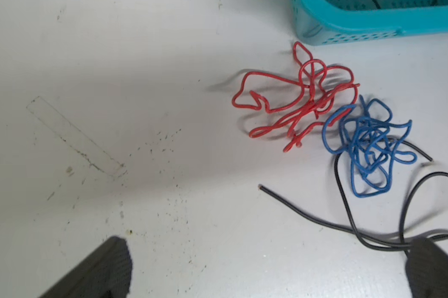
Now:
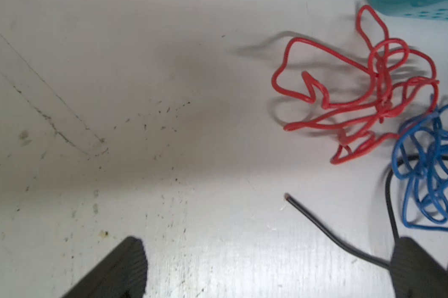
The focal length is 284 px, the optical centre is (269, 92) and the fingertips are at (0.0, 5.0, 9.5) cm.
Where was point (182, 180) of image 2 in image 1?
[181, 185]
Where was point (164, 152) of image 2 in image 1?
[166, 167]
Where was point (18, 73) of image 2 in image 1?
[63, 128]
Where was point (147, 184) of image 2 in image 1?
[156, 191]
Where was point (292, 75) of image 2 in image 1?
[246, 96]
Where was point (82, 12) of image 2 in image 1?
[102, 82]
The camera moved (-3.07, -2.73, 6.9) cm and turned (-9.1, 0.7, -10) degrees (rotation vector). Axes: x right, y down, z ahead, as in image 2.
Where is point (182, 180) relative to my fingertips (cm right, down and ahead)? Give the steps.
Same point in image 1: (181, 185)
Lens distortion: small
With the camera's turn undone = (181, 185) rotated by (9.1, -0.7, 10) degrees = (170, 121)
Disparity in y = 121 - 180 = -59 px
Pixels from centre = 121 - 92 = 29 px
Depth = (focal length * move down - pixels from centre * move ahead) / disparity = (284 * (-2.73) - 29 * 6.9) / (-59) = (-775.32 - 200.1) / (-59) = -975.42 / (-59) = 16.5 cm
Right of the camera ≈ -5.1 cm
Down from the camera ≈ 4.8 cm
Offset = (right, down, depth) - fingertips = (-5.1, 4.8, 16.5) - (0.0, 5.0, 9.5) = (-5.1, -0.2, 7.0) cm
Would the fingertips close on that exact spot? no
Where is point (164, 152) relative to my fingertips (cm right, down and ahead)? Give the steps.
Same point in image 1: (166, 167)
Lens distortion: small
With the camera's turn undone = (166, 167) rotated by (9.1, -0.7, 10) degrees = (157, 102)
Disparity in y = 102 - 152 = -50 px
Pixels from centre = 102 - 92 = 10 px
Depth = (focal length * move down - pixels from centre * move ahead) / disparity = (284 * (-2.73) - 10 * 6.9) / (-50) = (-775.32 - 69) / (-50) = -844.32 / (-50) = 16.9 cm
Right of the camera ≈ -6.2 cm
Down from the camera ≈ 3.4 cm
Offset = (right, down, depth) - fingertips = (-6.2, 3.4, 16.9) - (0.0, 5.0, 9.5) = (-6.2, -1.6, 7.4) cm
Would the fingertips close on that exact spot? no
